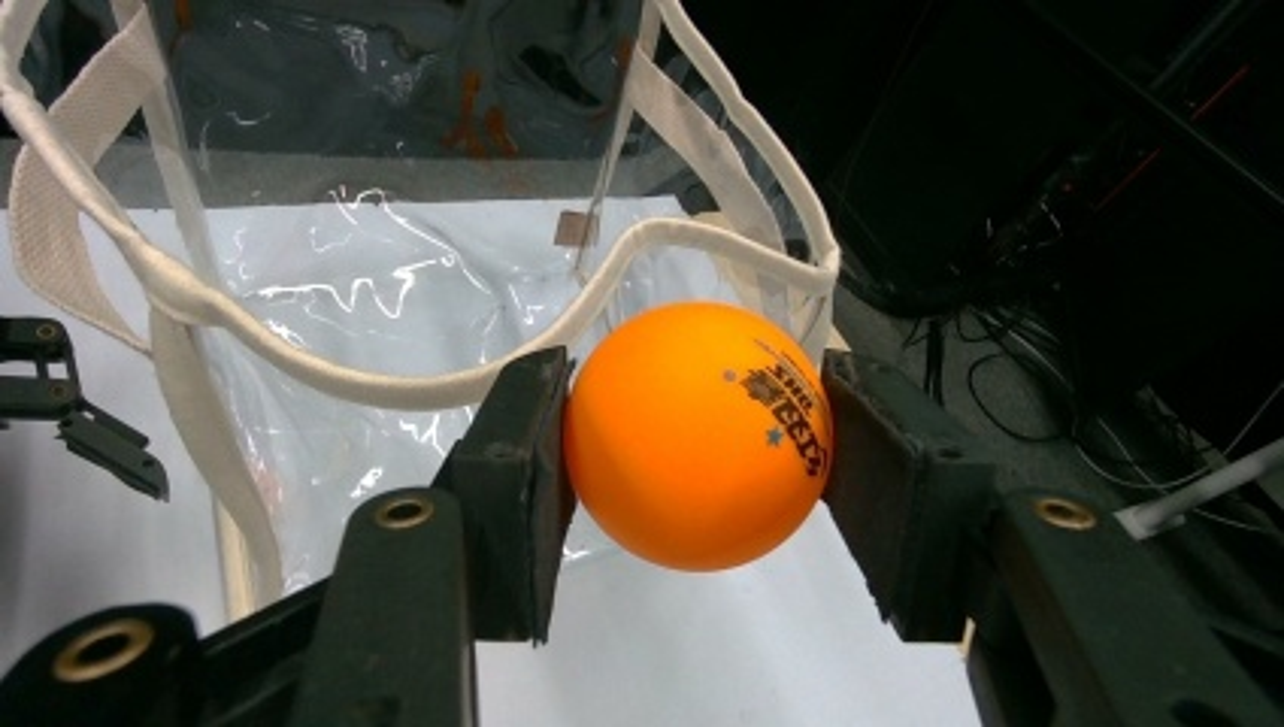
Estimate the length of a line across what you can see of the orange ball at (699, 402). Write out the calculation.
Real size ≈ 3.8 cm
Edges: (699, 301), (699, 570)
Size in pixels = 570 - 301 = 269 px
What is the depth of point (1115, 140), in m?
1.544
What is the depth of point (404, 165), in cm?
41.5
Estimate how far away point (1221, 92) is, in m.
1.427
